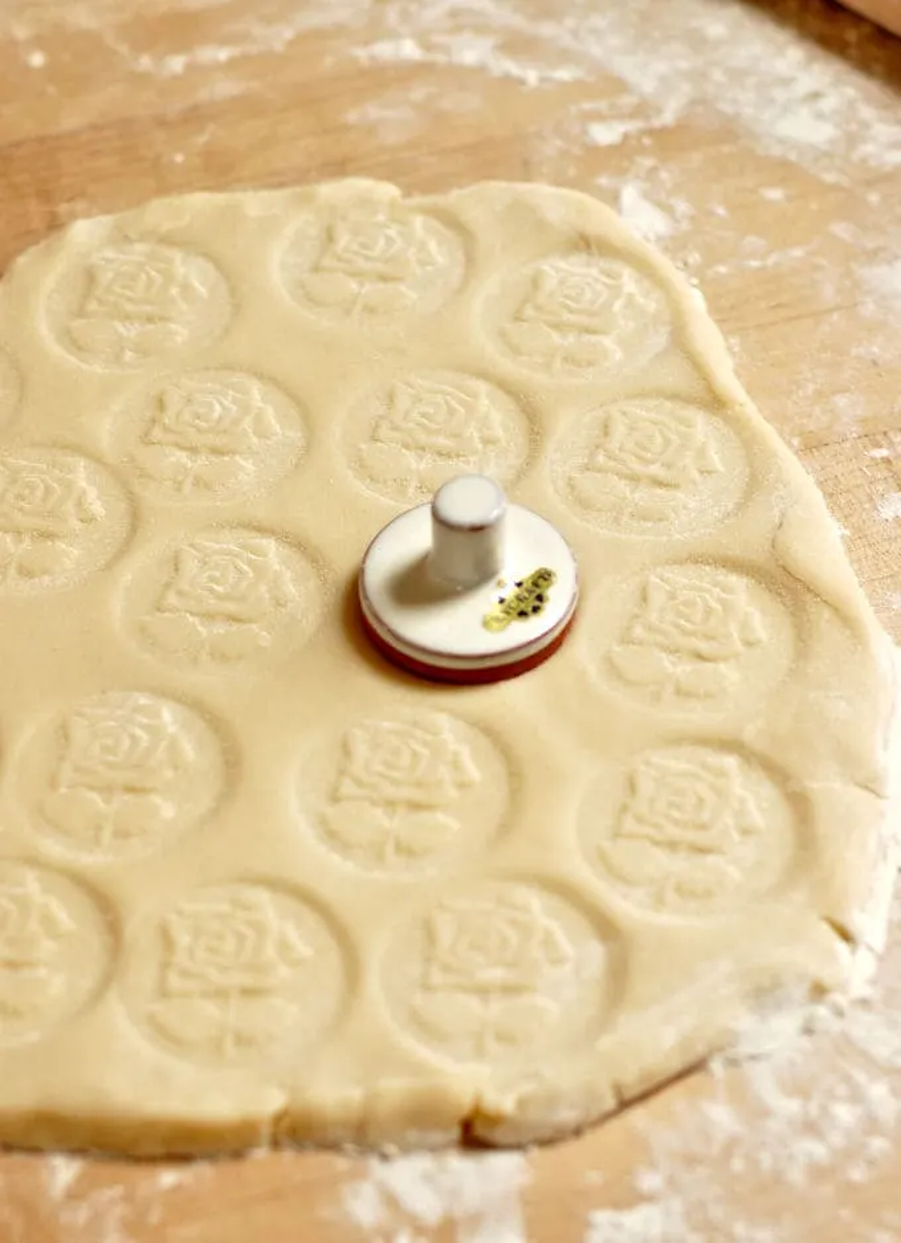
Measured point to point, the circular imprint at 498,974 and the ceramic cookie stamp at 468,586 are 0.100m apart.
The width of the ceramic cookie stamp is 0.052m.
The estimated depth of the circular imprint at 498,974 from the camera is 0.537m.
